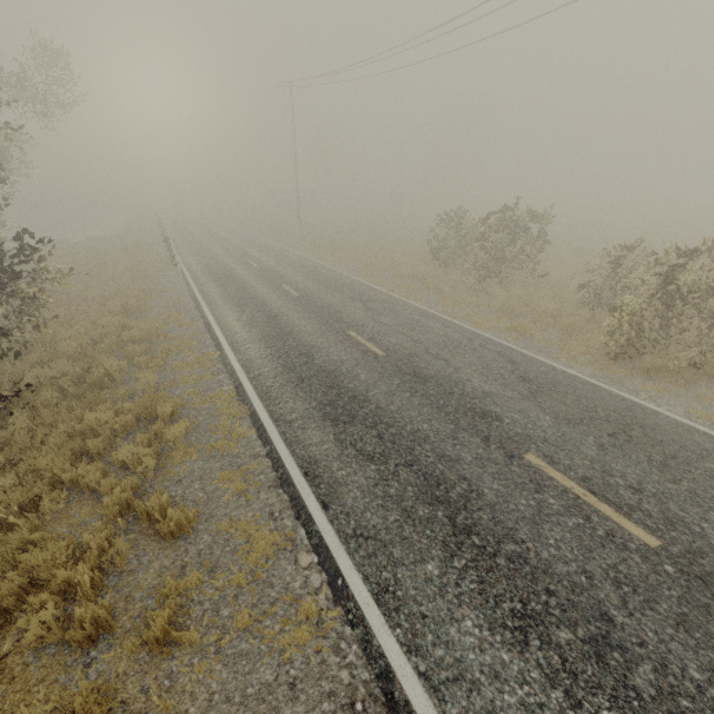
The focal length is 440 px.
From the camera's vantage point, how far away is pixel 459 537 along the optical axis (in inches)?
229

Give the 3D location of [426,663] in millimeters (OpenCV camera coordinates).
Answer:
(691, 3091, 4361)

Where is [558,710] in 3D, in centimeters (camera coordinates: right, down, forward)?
(181, 319, 392)

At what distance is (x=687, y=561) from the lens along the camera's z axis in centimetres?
535

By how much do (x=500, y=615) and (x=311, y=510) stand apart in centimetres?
288

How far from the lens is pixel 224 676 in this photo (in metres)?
4.43

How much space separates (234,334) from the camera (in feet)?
45.9

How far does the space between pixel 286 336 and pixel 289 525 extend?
25.9 feet

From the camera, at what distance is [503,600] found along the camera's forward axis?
495cm

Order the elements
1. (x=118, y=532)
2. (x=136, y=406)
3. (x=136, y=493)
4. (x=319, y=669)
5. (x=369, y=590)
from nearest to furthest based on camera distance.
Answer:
1. (x=319, y=669)
2. (x=369, y=590)
3. (x=118, y=532)
4. (x=136, y=493)
5. (x=136, y=406)

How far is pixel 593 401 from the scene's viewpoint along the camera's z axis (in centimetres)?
930

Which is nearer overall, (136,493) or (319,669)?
(319,669)

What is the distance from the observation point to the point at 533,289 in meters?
18.0

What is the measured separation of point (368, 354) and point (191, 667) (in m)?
8.37

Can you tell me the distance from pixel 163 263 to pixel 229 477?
80.3ft

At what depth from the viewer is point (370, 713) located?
4086 mm

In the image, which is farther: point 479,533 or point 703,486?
point 703,486

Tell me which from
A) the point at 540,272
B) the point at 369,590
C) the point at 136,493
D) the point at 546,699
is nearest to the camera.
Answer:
the point at 546,699

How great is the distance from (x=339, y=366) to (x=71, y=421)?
609cm

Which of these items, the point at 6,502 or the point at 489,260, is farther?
the point at 489,260

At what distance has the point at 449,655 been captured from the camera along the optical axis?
4.42 m
